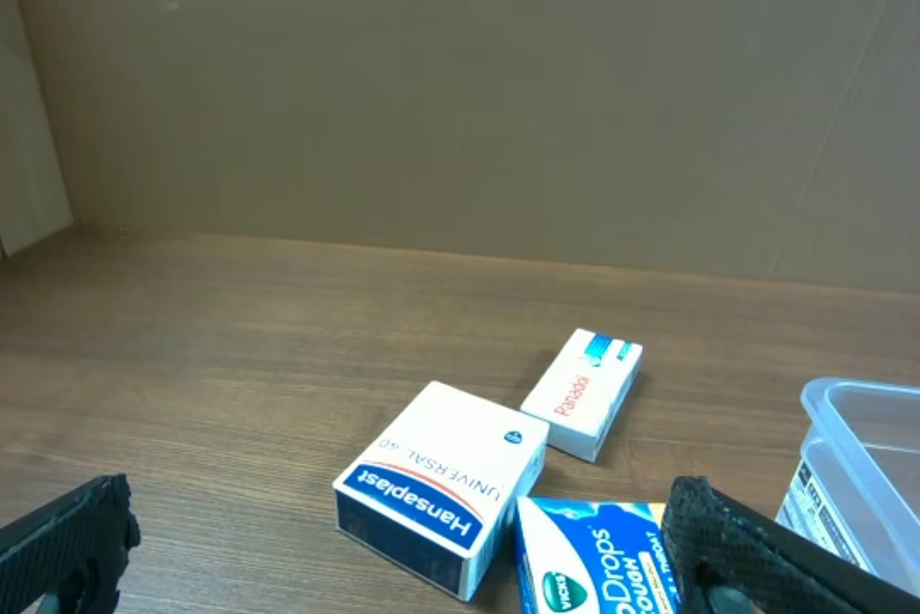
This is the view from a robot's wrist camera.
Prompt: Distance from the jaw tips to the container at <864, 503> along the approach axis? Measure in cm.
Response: Approximately 6.7 centimetres.

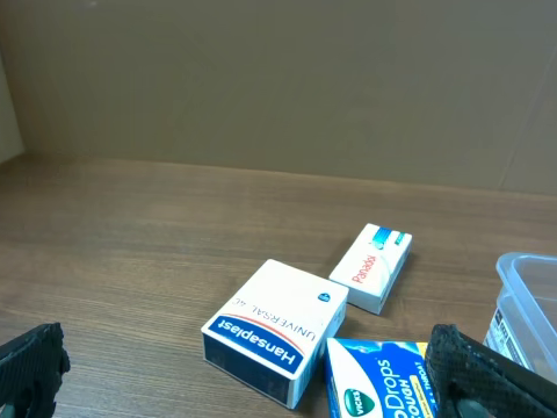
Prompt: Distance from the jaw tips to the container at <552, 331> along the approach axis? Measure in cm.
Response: Approximately 7.4 centimetres.

